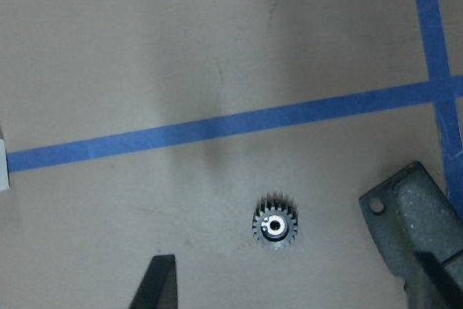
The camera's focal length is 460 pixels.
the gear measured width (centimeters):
2
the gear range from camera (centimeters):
23
